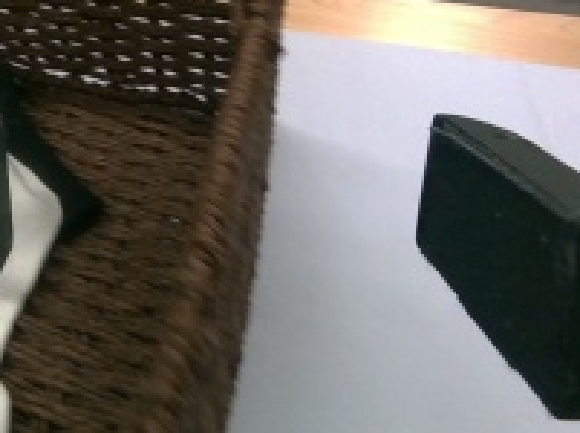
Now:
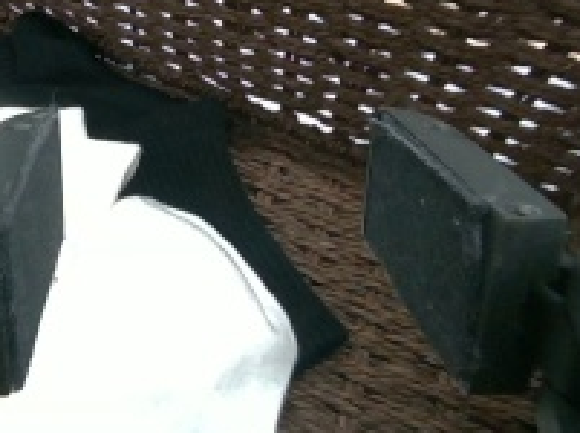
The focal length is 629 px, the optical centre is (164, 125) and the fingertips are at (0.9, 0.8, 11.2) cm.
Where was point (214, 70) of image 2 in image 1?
[17, 54]
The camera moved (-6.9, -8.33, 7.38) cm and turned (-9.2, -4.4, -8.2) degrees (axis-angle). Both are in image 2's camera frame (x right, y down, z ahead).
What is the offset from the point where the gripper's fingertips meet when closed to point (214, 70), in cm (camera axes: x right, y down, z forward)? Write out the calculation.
In image 1: (17, 54)
Lens distortion: small
With the camera's turn undone = (17, 54) rotated by (9.2, 4.4, 8.2) degrees = (82, -66)
Disparity in y = -66 - 70 = -136 px
Pixels from centre = -66 - 125 = -191 px
Depth = (focal length * move down - pixels from centre * move ahead) / disparity = (629 * (-8.33) - (-191) * 7.38) / (-136) = (-5239.57 - (-1409.58)) / (-136) = -3829.99 / (-136) = 28.2 cm
Right of the camera = (x - centre x) * depth / focal length = (214 - 164) * 28.2 / 629 = 2.2 cm
Down from the camera = (y - centre y) * depth / focal length = (70 - 125) * 28.2 / 629 = -2.5 cm
From the fingertips = (right, down, depth) - fingertips = (2.2, -2.5, 28.2) - (0.9, 0.8, 11.2) = (1.3, -3.3, 17.0) cm
Would the fingertips close on that exact spot? no
